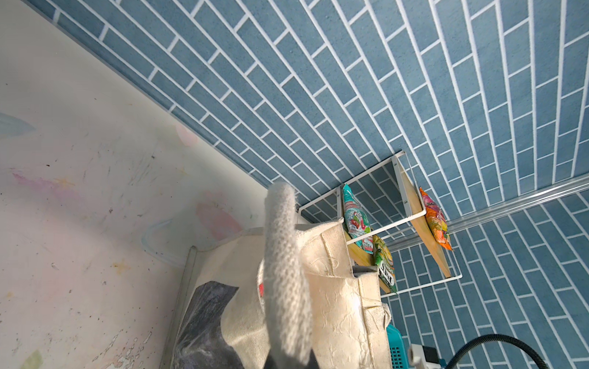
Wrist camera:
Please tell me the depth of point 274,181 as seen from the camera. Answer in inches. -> Along the camera's viewing axis, point 274,181 is 30.1 inches out.
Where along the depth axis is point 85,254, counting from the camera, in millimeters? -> The camera is separated from point 85,254 by 331 millimeters.
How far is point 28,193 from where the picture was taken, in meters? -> The depth of point 28,193 is 0.316 meters.
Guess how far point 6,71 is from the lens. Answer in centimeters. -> Relative to the camera, point 6,71 sits at a depth of 36.5 centimeters.
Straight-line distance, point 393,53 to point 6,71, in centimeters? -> Between point 393,53 and point 6,71, the distance is 62.8 centimeters.
